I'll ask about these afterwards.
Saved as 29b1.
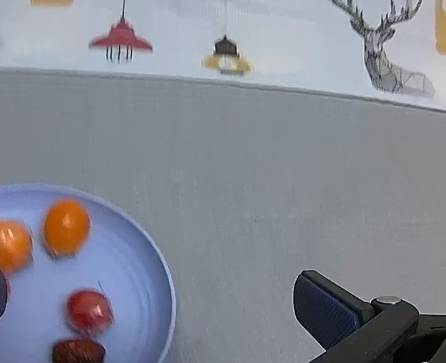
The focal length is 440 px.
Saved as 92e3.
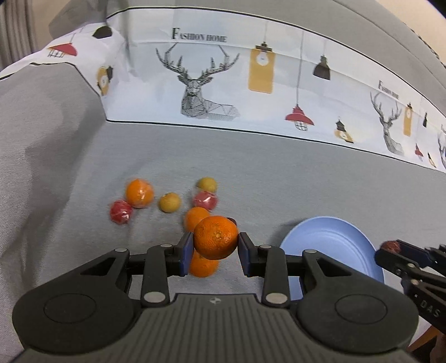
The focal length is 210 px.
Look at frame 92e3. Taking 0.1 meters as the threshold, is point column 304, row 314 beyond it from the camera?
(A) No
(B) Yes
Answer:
(A) No
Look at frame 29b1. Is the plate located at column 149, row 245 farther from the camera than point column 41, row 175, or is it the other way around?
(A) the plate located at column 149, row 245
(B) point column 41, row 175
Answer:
(B) point column 41, row 175
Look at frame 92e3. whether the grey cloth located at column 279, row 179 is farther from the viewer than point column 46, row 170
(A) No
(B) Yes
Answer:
(B) Yes
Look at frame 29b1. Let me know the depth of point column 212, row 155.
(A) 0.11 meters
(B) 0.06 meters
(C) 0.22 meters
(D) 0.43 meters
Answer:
(D) 0.43 meters
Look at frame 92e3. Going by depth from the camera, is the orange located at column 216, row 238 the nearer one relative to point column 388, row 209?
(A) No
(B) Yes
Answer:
(B) Yes
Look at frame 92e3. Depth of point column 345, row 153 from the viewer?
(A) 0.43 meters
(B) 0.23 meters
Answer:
(A) 0.43 meters
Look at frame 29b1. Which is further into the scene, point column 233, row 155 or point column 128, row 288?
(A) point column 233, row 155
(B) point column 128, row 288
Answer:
(A) point column 233, row 155
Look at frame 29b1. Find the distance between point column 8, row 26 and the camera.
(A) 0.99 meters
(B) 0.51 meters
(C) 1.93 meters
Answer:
(B) 0.51 meters
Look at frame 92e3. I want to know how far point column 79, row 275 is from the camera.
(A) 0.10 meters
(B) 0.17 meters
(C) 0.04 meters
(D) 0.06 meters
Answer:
(D) 0.06 meters
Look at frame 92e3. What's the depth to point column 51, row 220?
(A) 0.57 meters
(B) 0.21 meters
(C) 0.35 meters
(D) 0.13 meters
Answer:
(B) 0.21 meters
